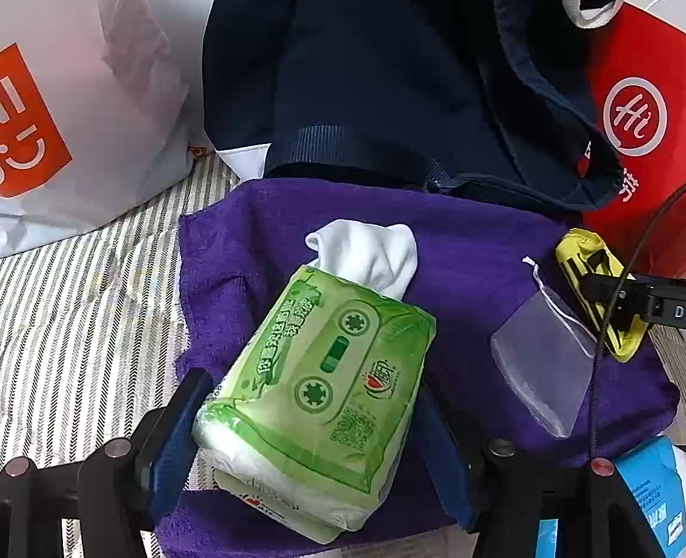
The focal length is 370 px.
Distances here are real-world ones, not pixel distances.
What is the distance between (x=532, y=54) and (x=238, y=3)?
0.241m

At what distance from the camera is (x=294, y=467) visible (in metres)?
0.084

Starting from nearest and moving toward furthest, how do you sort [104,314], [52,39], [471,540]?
[52,39], [471,540], [104,314]

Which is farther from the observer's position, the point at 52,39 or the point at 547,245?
the point at 547,245

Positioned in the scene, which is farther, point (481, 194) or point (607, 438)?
point (481, 194)

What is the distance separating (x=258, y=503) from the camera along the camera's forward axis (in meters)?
0.091

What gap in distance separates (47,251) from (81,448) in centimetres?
15.0

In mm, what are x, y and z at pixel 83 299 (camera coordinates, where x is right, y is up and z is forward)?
(-164, -13, 191)

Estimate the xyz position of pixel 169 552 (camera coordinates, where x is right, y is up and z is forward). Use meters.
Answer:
(-0.070, -0.116, 0.110)

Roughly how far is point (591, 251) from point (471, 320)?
109 millimetres

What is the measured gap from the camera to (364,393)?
0.331 ft

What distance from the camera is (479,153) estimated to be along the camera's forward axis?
0.994 feet

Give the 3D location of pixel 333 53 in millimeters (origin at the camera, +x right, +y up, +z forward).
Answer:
(-4, 180, 255)

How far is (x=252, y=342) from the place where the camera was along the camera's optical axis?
0.106 meters

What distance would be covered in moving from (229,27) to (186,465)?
0.890 feet

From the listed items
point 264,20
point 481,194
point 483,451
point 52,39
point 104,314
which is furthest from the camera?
point 481,194

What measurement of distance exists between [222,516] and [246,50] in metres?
0.285

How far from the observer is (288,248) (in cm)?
23.3

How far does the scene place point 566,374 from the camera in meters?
0.227

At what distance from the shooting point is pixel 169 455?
74 millimetres

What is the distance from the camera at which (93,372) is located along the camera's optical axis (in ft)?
0.543

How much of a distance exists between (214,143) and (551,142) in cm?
29.4

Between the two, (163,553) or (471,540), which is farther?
(471,540)
